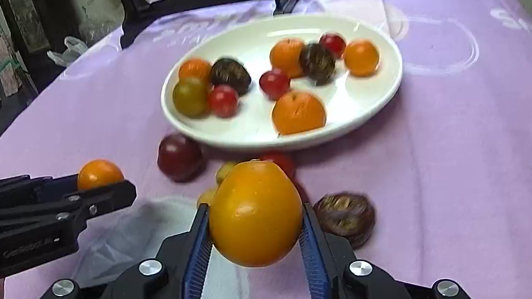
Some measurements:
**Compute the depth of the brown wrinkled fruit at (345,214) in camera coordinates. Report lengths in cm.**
17.6 centimetres, roughly.

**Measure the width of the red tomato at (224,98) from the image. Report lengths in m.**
About 0.030 metres across.

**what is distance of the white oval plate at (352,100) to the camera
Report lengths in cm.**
Its depth is about 27.6 centimetres.

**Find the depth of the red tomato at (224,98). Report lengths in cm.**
Roughly 28.4 centimetres from the viewpoint.

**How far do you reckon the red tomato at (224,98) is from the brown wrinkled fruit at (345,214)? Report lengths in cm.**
That's roughly 16.2 centimetres.

